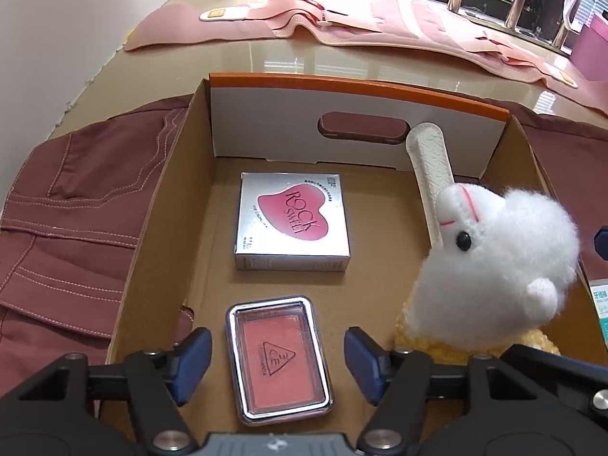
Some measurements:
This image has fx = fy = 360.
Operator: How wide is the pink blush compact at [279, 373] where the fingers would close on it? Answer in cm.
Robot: roughly 4.8 cm
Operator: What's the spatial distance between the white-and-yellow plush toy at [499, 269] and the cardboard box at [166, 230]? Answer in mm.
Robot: That's roughly 149 mm.
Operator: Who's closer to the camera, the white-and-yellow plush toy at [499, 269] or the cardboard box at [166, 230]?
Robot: The white-and-yellow plush toy, it seems.
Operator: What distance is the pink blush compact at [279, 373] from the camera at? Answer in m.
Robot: Depth: 0.176 m.
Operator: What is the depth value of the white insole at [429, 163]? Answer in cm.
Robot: Depth: 22.2 cm.
